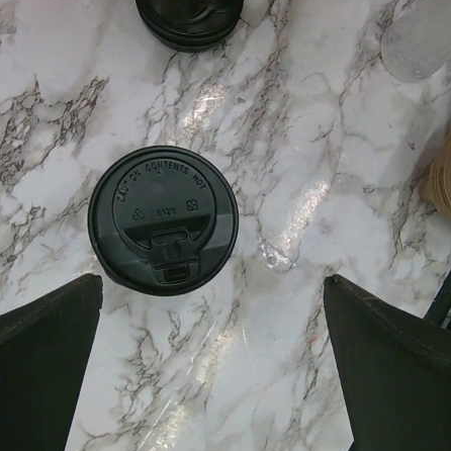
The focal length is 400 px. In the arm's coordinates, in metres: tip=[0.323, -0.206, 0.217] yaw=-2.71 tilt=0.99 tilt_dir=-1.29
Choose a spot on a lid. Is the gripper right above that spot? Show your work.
Lid: at (163, 216)
Where the gripper would land: (187, 280)
Gap right in the image ~ -0.014 m
Gap up in the image ~ 0.036 m
Image right, in the arm's axes = (cos(yaw), sin(yaw)) = (cos(-2.71), sin(-2.71)) = (-0.908, -0.418)
Image up, in the arm's axes = (-sin(yaw), cos(yaw)) = (0.418, -0.908)
Move = gap right * image right + gap up * image up = -0.014 * (-0.908, -0.418) + 0.036 * (0.418, -0.908) = (0.028, -0.027) m
Target = tip + move = (0.323, -0.206) + (0.028, -0.027) = (0.351, -0.233) m
Length of the move = sqrt(0.028**2 + (-0.027)**2) = 0.039 m
Lined up (within 0.02 m)? 0.039 >= 0.02, so no
